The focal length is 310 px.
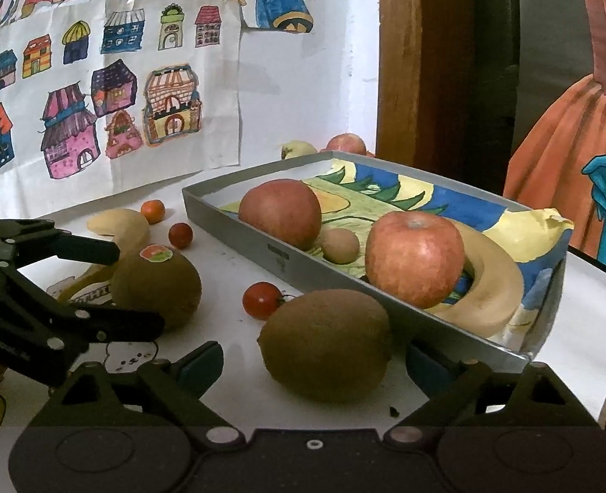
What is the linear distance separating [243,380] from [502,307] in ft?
0.500

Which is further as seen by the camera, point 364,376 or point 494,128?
point 494,128

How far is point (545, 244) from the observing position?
24.7cm

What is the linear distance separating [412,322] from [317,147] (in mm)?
445

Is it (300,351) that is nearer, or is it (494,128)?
(300,351)

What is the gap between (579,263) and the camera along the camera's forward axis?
25.2cm

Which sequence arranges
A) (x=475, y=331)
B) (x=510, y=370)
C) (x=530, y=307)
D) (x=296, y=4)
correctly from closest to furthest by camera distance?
1. (x=510, y=370)
2. (x=475, y=331)
3. (x=530, y=307)
4. (x=296, y=4)

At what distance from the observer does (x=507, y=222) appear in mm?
298

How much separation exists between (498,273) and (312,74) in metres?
0.438

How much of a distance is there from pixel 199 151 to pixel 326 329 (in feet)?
1.174

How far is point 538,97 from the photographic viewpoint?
420mm

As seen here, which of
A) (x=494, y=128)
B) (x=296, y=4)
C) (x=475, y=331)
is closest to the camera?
(x=475, y=331)

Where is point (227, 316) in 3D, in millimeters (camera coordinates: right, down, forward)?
(-51, 47, 203)

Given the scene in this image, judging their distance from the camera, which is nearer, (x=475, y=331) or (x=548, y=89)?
(x=475, y=331)

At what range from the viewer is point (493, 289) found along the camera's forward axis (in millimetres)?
162

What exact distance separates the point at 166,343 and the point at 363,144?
0.424m

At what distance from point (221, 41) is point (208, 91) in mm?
77

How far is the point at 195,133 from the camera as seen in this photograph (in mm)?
391

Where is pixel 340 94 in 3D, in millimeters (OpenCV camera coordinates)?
(65, -277, 518)

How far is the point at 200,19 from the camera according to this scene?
32.2 cm

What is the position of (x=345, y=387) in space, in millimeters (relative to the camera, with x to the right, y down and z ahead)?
(18, 58, 121)

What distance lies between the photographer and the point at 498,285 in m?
0.164

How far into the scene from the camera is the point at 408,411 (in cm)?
13.6
